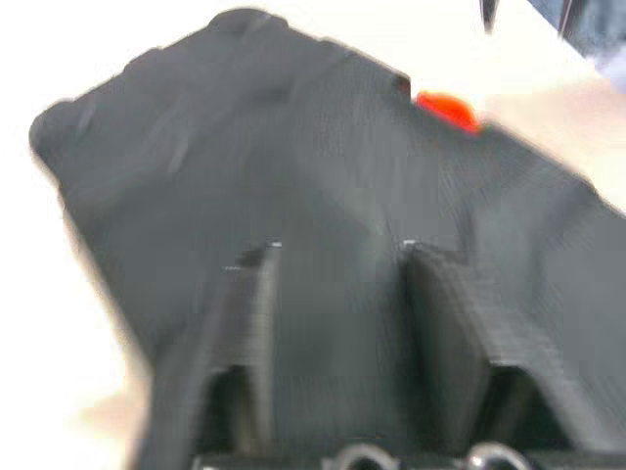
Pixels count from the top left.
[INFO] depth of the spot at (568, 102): 19 cm
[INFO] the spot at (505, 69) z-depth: 21 cm
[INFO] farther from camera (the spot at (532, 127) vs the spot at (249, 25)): the spot at (249, 25)
